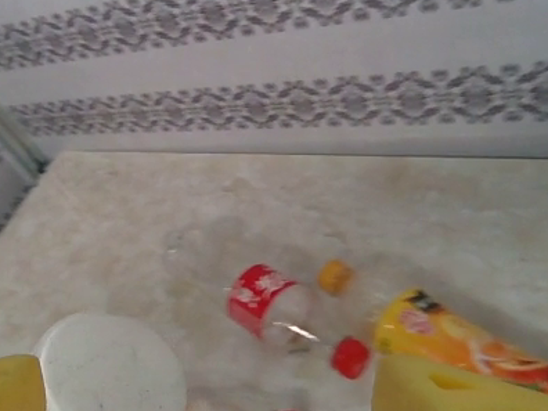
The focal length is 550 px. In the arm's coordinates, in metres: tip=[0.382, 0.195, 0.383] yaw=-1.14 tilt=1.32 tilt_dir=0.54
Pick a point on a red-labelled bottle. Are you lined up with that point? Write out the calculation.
Red-labelled bottle: pixel (262, 299)
Where the gripper would land if it went straight down: below the picture
Gap right in the picture: about -0.078 m
Gap up in the picture: about 0.236 m
Picture right, in the arm's axes = (cos(yaw), sin(yaw)) = (cos(-1.14), sin(-1.14)) = (0.418, -0.909)
Picture up, in the arm's axes = (-sin(yaw), cos(yaw)) = (0.909, 0.418)
Move = gap right * picture right + gap up * picture up = -0.078 * (0.418, -0.909) + 0.236 * (0.909, 0.418) = (0.182, 0.170) m
Goal = tip + move = (0.382, 0.195) + (0.182, 0.170) = (0.564, 0.365) m
Distance to move = sqrt(0.182^2 + 0.170^2) = 0.249 m
Lined up (within 0.02 m)? 0.249 >= 0.02, so no
